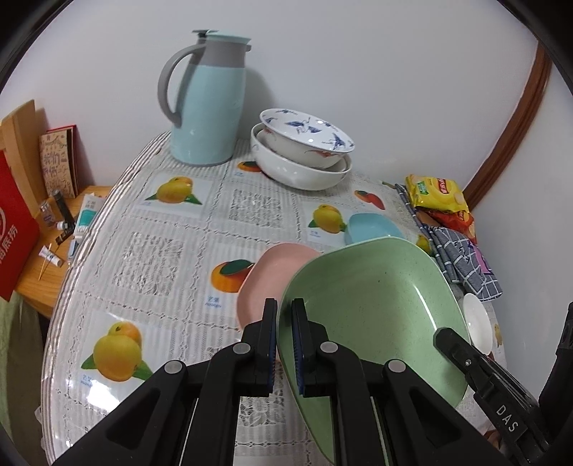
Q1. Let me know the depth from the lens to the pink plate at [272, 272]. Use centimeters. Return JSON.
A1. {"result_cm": 25.3}

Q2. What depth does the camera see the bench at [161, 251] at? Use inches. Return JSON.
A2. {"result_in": 9.2}

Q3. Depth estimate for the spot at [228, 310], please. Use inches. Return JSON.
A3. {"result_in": 8.7}

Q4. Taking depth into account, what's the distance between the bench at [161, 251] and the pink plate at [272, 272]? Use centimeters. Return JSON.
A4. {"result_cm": 13.6}

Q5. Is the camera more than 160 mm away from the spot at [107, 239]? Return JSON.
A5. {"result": true}

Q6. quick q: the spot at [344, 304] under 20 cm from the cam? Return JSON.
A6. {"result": true}

